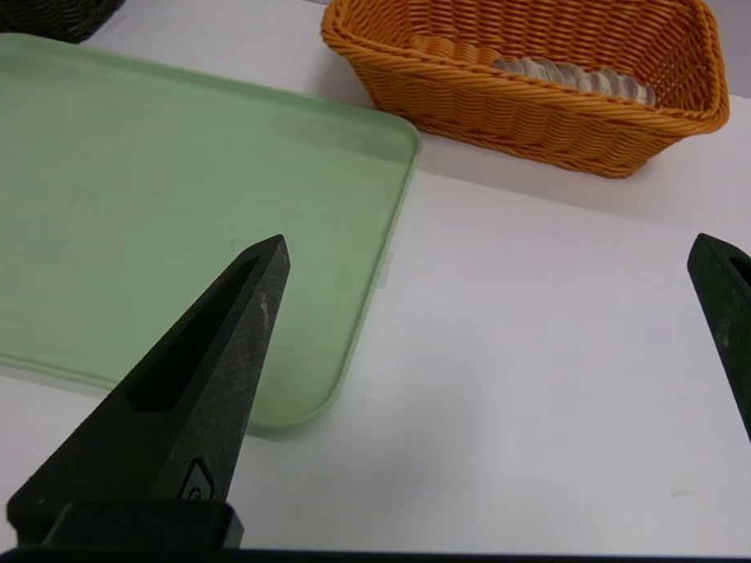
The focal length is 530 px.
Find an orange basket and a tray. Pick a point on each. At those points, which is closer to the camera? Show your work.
Orange basket: at (421, 32), depth ≈ 50.3 cm
Tray: at (114, 166), depth ≈ 37.8 cm
Compare the depths: 37.8 < 50.3
Closer to the camera: tray
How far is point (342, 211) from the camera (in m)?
0.38
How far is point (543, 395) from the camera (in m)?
0.32
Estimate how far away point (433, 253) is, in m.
0.37
